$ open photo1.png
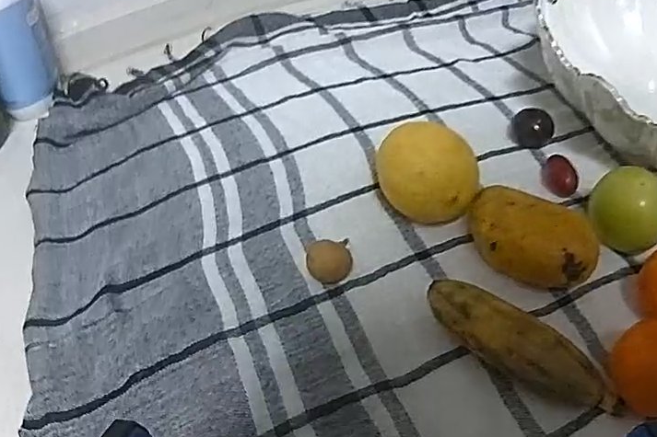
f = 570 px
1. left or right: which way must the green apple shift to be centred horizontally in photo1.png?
Left
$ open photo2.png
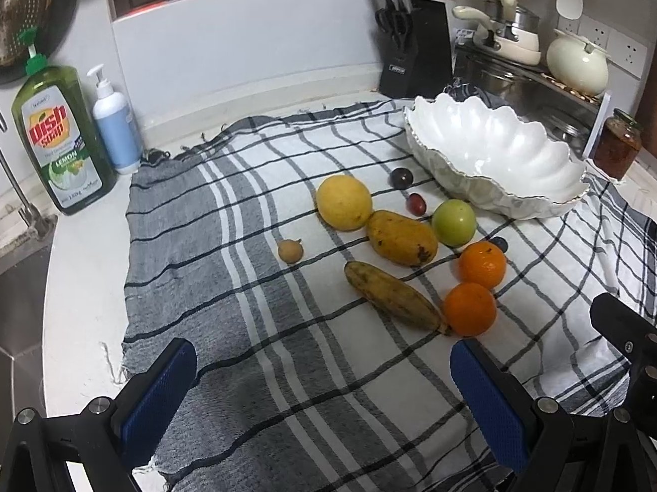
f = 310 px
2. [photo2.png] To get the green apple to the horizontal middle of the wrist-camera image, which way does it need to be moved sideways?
Left
